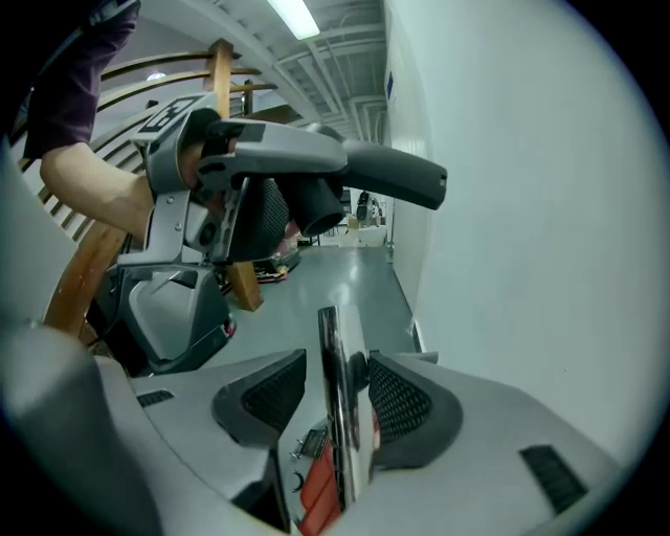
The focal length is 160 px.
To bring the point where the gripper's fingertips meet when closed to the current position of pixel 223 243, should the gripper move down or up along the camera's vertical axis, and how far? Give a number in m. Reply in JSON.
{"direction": "up", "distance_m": 0.077}

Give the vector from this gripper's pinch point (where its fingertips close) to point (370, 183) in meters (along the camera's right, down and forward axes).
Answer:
(0.042, -0.138, 0.037)

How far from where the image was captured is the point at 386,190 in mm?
144

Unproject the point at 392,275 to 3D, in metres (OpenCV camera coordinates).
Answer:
(0.637, 0.074, 1.690)

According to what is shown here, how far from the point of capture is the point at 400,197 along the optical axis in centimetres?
14.6

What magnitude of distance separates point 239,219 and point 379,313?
1.161 meters

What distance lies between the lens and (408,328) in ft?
3.090

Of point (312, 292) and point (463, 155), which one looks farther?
point (312, 292)

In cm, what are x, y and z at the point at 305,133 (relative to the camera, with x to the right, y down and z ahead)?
(-2.3, -10.4, 9.8)

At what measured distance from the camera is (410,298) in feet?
3.501

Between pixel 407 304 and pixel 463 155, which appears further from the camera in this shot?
pixel 407 304

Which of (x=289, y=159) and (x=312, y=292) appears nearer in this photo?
(x=289, y=159)

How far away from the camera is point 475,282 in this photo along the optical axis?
327mm

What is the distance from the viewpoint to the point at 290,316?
3.837ft

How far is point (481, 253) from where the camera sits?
0.996ft

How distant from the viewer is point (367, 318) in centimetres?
109.2

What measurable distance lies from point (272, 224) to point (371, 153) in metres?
0.119

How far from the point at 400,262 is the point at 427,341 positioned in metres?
0.905

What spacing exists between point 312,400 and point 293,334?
46.6 centimetres

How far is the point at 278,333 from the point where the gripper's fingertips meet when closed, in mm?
1043

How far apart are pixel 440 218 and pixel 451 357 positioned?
0.509m

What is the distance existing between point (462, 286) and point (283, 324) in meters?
1.083

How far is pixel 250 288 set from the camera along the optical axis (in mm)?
1178

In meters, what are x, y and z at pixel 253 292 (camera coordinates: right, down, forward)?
(-0.668, 0.194, 1.218)

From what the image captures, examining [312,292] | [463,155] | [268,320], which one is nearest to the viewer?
[463,155]

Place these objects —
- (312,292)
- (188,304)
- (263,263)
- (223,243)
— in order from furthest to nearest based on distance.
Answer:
(263,263) → (312,292) → (188,304) → (223,243)

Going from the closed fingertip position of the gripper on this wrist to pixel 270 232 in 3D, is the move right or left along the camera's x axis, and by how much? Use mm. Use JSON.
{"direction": "left", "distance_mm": 52}
